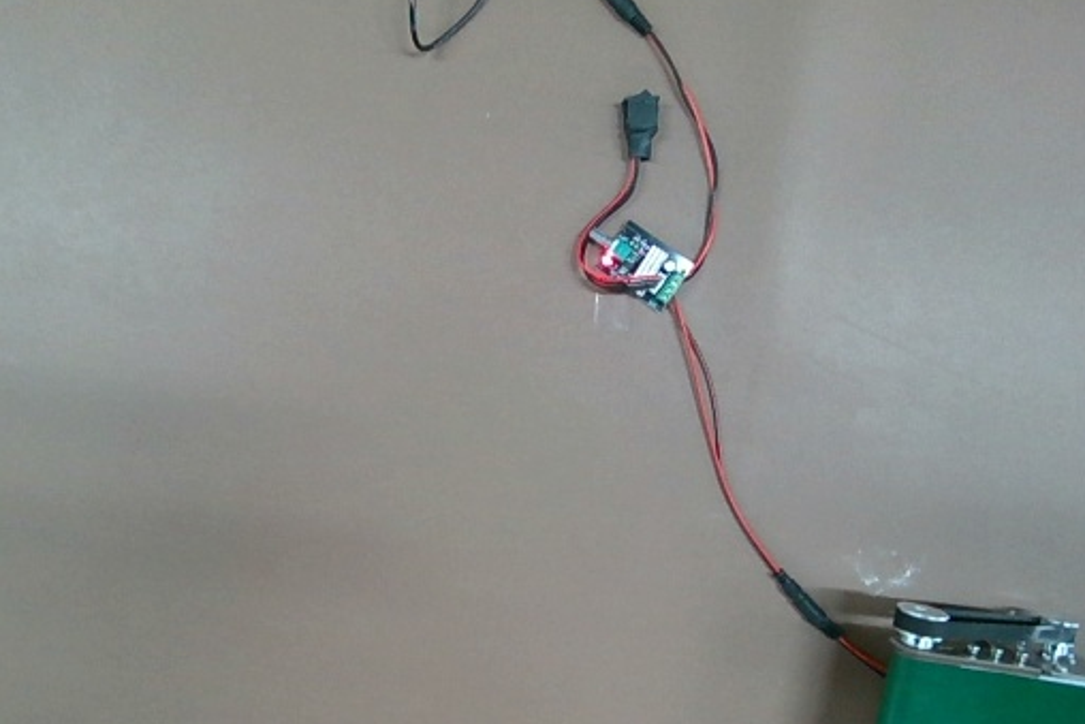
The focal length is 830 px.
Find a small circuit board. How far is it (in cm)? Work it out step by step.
Position in the image: (635, 257)
Edge pixels: (608, 241), (678, 287)
Span in the image = √((678 − 608)² + (287 − 241)²) = 84 px
True span ≈ 5.1 cm
Distance from the camera = focal length × true span ÷ span in the image = 830 × 5.1 ÷ 84 = 50.4 cm
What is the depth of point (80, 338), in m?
0.534
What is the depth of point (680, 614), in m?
0.549
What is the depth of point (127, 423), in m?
0.541
